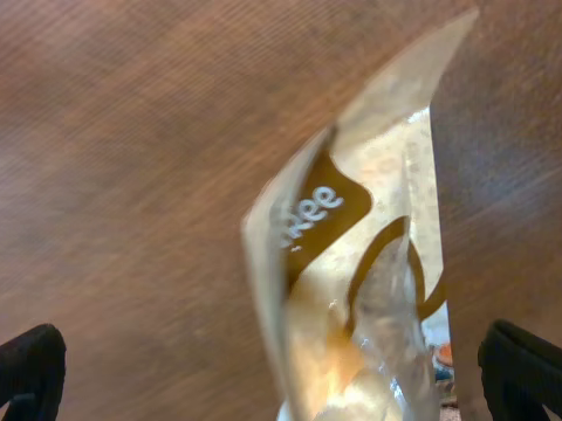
The point at (487, 270) or the point at (132, 115): which one is farther away from the camera?
a. the point at (132, 115)
b. the point at (487, 270)
=> b. the point at (487, 270)
The point at (13, 381) or the point at (55, 164): which one is farther away from the camera?
a. the point at (13, 381)
b. the point at (55, 164)
=> b. the point at (55, 164)
The point at (508, 250) or the point at (356, 94): which one is farther away from the camera?
a. the point at (508, 250)
b. the point at (356, 94)
=> a. the point at (508, 250)
What's the as-the-crow-flies distance from the point at (132, 115) to the point at (356, 94)?
a. 0.084 meters
b. 0.159 meters
c. 0.300 meters
=> a. 0.084 meters
How far away from the viewer does the point at (141, 145) sit?
a. 0.150 meters
b. 0.277 meters
=> a. 0.150 meters
